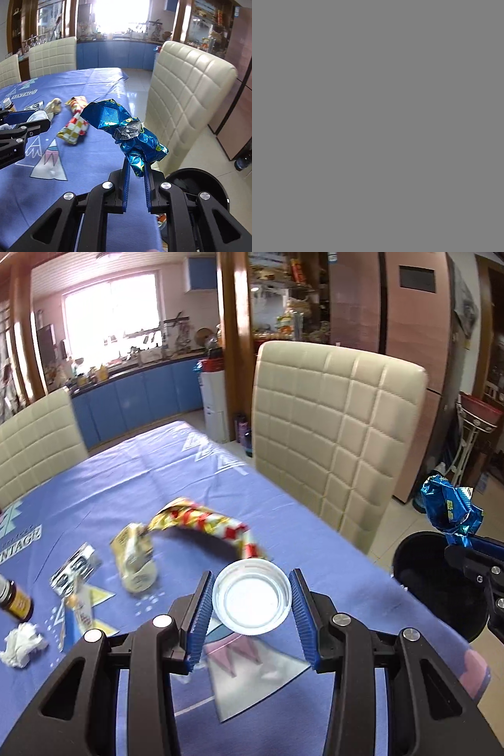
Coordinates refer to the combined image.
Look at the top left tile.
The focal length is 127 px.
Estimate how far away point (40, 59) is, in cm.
57.3
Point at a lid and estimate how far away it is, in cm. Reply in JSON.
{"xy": [37, 116], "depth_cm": 14.5}
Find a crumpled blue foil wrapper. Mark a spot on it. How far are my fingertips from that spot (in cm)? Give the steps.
Where the fingertips would meet: pixel (137, 166), depth ≈ 12.9 cm
Crumpled blue foil wrapper: pixel (124, 131), depth ≈ 10.1 cm
Ahead = object depth - fingertip depth = 10.1 - 12.9 = -2.8 cm
Right of the fingertips ≈ -1.0 cm
Down from the fingertips ≈ -3.7 cm
Total distance = sqrt(ahead^2 + right^2 + down^2) = sqrt((-2.8)^2 + (-1.0)^2 + (-3.7)^2) = 4.7 cm
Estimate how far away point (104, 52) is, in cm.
250.5
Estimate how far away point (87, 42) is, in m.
2.235
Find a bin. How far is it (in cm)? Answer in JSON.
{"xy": [196, 184], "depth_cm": 32.8}
